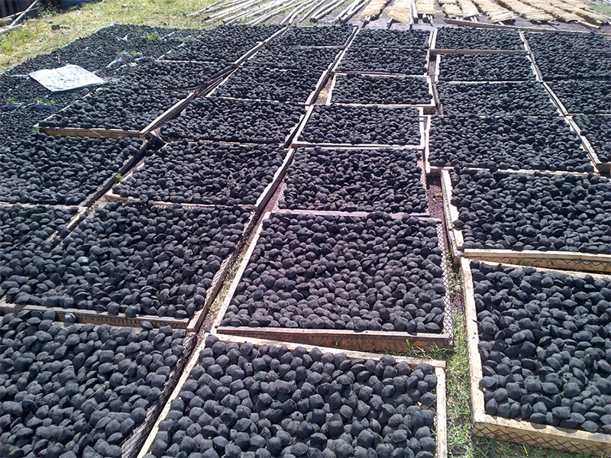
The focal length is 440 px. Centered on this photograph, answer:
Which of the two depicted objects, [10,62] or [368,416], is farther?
[10,62]

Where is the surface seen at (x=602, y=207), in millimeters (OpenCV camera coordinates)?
(3016, -221, 4473)

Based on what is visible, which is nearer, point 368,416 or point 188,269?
point 368,416

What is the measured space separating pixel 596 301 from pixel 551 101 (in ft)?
15.2

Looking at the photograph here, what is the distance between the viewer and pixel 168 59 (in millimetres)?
9523

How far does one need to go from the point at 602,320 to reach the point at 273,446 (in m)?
2.60

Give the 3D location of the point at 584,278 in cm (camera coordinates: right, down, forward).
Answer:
(231, 41, 364)

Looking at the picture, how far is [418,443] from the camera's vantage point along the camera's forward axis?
8.59ft

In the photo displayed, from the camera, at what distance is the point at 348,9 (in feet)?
47.3

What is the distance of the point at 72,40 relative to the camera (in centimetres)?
1204

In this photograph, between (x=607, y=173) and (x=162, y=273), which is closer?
(x=162, y=273)

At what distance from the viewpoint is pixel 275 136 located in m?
6.20

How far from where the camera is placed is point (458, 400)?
10.1 ft

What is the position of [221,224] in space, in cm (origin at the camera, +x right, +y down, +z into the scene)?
(-88, -4, 457)

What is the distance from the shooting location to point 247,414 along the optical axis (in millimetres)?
2805

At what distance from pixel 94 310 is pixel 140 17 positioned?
549 inches

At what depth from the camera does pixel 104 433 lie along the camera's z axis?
272 cm

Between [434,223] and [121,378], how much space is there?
3091mm

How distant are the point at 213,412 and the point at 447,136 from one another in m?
4.74

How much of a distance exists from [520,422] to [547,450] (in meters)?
0.24

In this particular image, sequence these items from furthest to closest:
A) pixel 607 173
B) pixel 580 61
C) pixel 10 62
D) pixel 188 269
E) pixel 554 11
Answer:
pixel 554 11
pixel 10 62
pixel 580 61
pixel 607 173
pixel 188 269

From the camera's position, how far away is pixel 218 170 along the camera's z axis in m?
5.47

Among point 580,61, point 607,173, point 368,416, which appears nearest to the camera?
point 368,416
